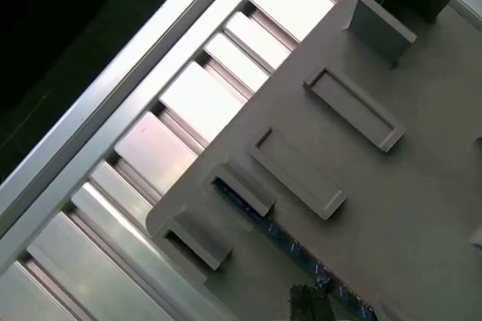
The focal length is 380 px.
- With the gripper opened to 36 millimeters, will the grey fixture block at (330, 85) fit between the fingers?
a. No
b. Yes
- b. Yes
- What's the depth to the grey fixture block at (330, 85)?
a. 109 millimeters
b. 201 millimeters
- b. 201 millimeters
- What would the grey fixture block at (330, 85) measure tip to tip?
a. 56 millimeters
b. 256 millimeters
c. 120 millimeters
d. 548 millimeters
- a. 56 millimeters
